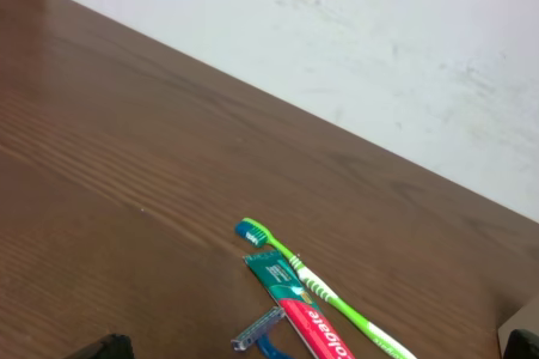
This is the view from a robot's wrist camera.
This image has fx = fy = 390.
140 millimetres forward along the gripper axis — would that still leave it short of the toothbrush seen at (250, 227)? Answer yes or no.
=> yes
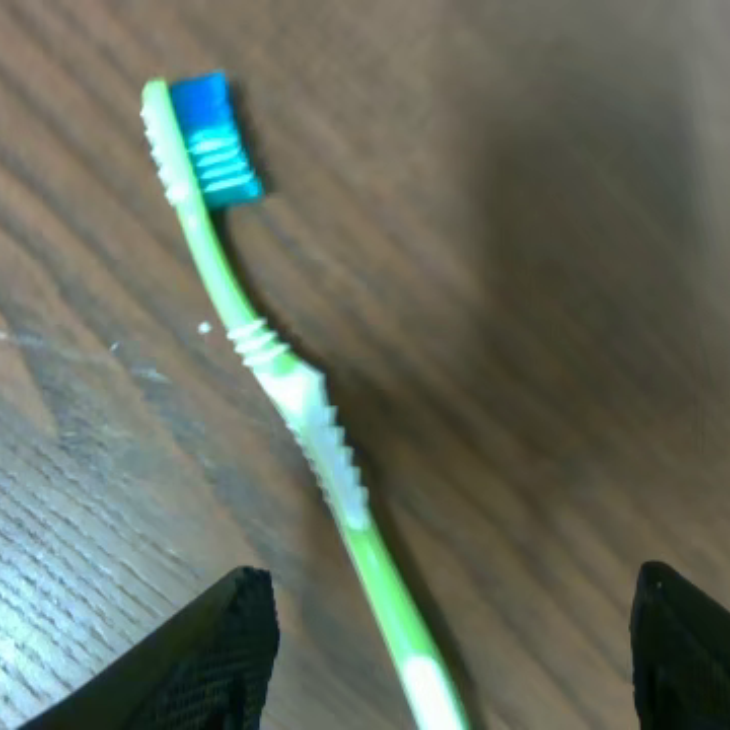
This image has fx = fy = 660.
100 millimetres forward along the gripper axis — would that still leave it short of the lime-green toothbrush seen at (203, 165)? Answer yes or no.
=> no
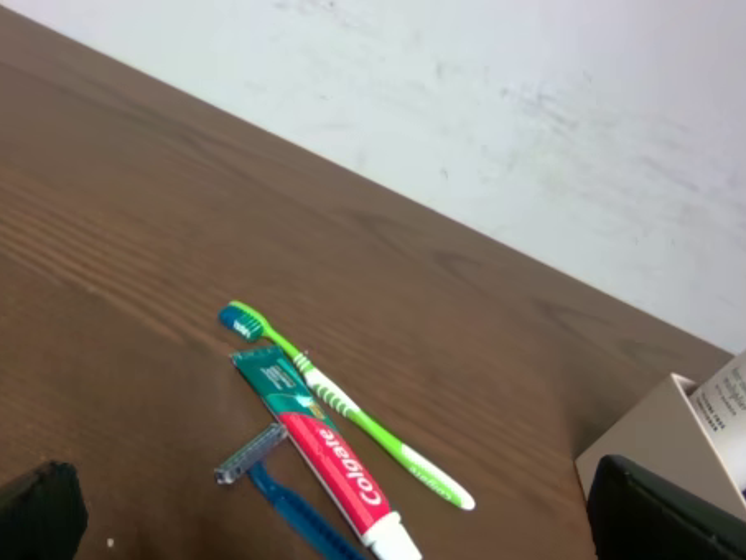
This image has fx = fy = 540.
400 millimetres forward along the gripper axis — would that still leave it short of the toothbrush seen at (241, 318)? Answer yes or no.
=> no
